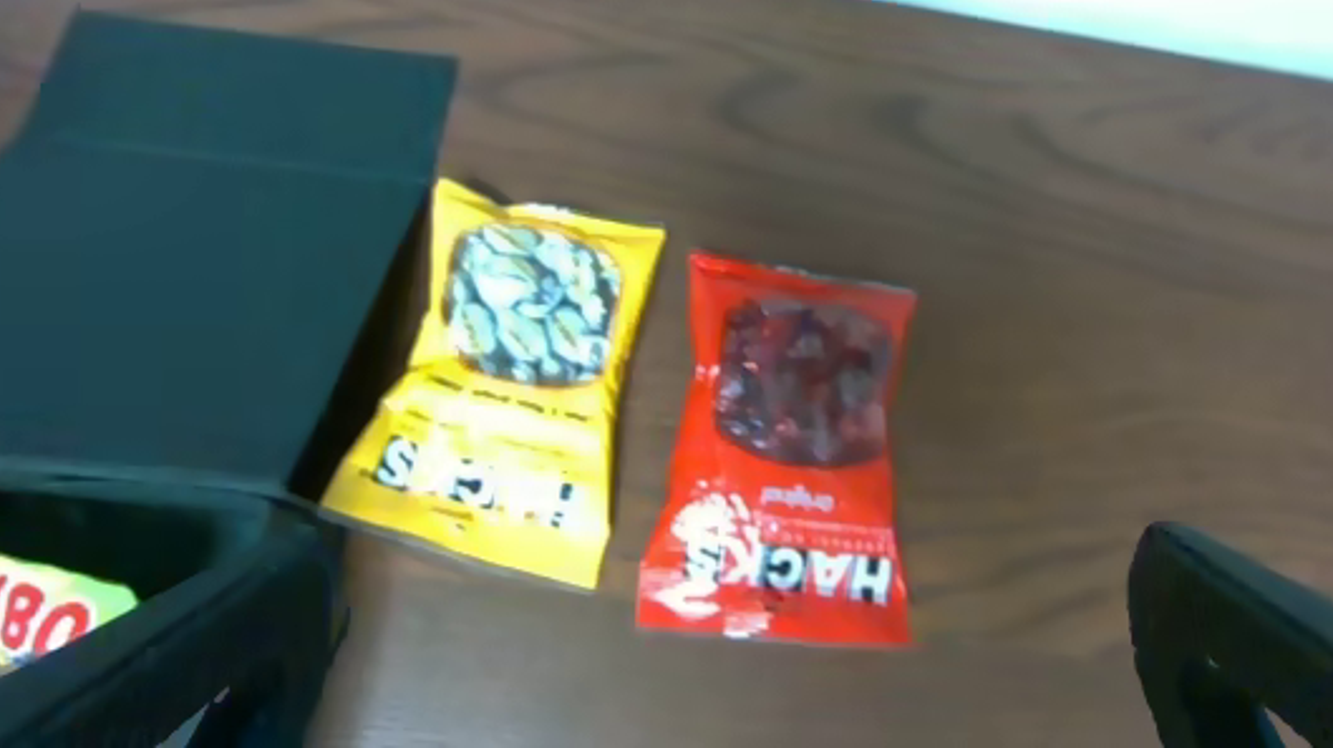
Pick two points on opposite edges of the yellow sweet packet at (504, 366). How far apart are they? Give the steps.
Actual size ≈ 16.1 cm
Opposite edges: (456, 551), (547, 208)
Size in the image = √((547 - 456)² + (551 - 208)²) = 355 px
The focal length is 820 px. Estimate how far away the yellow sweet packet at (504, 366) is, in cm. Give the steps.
Distance = focal length · actual size / size in the image = 820 · 16.1 / 355 = 37.2 cm
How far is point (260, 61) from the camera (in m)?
0.429
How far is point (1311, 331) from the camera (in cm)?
44.1
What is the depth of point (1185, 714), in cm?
8.2
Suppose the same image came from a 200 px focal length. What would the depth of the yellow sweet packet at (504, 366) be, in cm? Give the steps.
Distance = focal length · actual size / size in the image = 200 · 16.1 / 355 = 9.1 cm
